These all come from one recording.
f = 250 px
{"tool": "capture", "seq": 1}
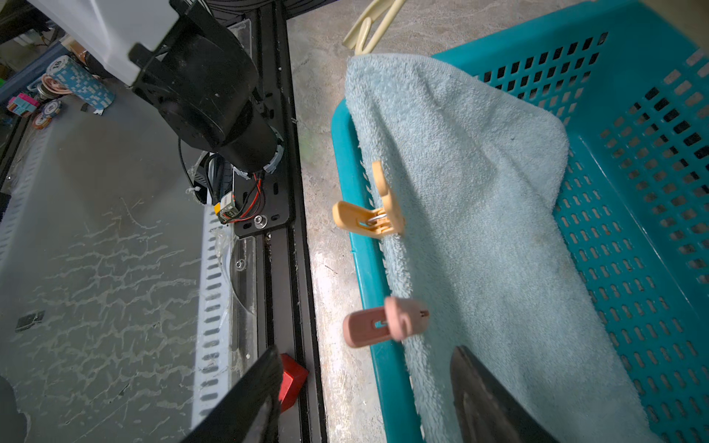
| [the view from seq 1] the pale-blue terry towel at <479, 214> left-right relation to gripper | right |
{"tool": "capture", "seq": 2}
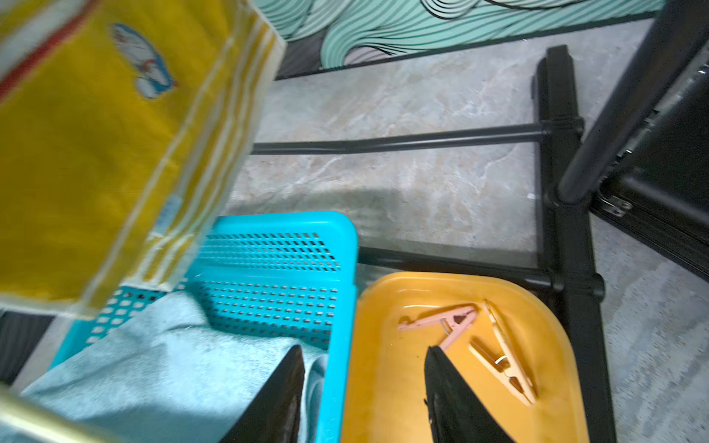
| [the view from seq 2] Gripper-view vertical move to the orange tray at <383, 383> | down |
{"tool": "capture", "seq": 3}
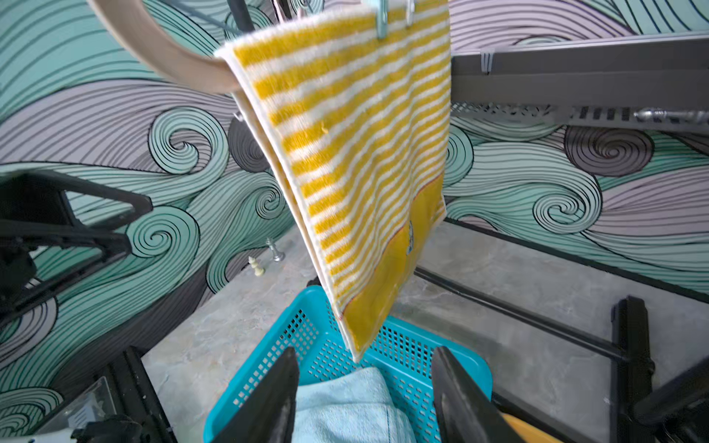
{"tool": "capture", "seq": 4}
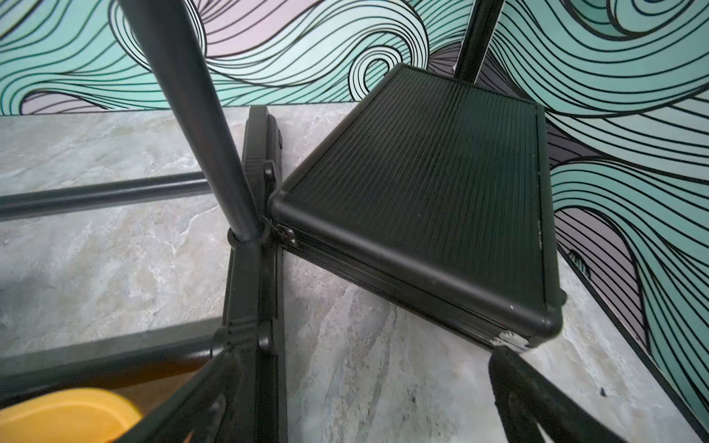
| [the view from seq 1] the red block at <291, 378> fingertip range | 0.145 meters |
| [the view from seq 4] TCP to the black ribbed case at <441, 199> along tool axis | 0.140 meters |
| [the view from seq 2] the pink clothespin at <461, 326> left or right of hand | right |
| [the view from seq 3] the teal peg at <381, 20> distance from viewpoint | 0.203 meters |
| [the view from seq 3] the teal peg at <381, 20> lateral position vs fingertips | 0.014 meters right |
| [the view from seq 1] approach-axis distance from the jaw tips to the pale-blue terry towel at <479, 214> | 0.111 meters |
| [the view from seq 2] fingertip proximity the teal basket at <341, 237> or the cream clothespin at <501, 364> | the teal basket |
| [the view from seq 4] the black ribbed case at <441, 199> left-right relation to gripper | right |
